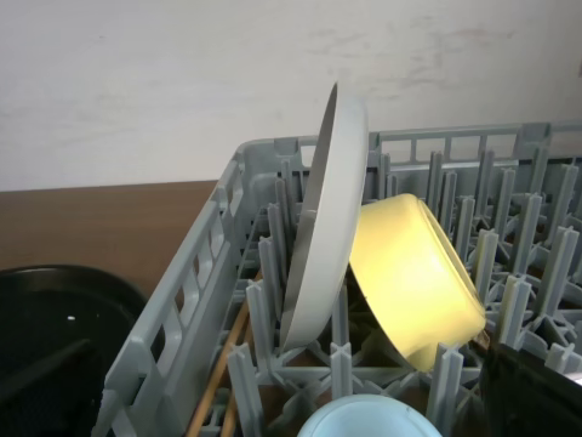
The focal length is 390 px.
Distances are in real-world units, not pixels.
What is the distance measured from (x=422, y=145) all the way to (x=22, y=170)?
0.654 meters

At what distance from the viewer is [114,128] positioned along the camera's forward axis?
0.624m

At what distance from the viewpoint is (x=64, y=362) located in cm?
8.0

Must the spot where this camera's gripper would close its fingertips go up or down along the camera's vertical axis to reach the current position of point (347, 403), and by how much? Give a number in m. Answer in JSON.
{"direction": "down", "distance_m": 0.037}

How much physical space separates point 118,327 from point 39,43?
467mm

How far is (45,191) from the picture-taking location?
0.676 m

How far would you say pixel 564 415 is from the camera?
0.067 metres

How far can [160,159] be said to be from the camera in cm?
64.4

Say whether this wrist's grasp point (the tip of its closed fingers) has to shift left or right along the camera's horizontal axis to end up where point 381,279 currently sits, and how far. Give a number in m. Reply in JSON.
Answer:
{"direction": "right", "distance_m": 0.052}

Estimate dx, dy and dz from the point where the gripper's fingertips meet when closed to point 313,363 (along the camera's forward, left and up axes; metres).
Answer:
(0.200, -0.017, -0.074)

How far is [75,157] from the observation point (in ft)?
2.143

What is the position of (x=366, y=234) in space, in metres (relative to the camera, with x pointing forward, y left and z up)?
(0.239, -0.046, -0.010)

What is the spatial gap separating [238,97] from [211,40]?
0.086 m

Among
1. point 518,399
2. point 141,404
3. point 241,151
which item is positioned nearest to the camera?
point 518,399

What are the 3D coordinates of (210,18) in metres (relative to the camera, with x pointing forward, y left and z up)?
(0.540, 0.111, 0.276)

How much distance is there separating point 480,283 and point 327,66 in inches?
15.05

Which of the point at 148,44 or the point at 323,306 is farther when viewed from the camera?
the point at 148,44

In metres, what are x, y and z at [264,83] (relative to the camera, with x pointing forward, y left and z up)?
(0.575, 0.038, 0.198)

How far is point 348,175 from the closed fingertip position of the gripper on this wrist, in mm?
122

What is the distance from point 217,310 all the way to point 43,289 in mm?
227

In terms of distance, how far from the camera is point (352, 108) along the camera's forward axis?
22.0 cm

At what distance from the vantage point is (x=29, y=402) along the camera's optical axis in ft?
0.228

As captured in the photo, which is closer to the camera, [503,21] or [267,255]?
[267,255]

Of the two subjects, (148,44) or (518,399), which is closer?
(518,399)

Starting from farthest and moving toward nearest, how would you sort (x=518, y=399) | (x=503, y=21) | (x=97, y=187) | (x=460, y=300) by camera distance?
1. (x=97, y=187)
2. (x=503, y=21)
3. (x=460, y=300)
4. (x=518, y=399)

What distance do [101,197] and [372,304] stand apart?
54.8cm

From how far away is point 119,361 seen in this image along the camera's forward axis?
0.196 m
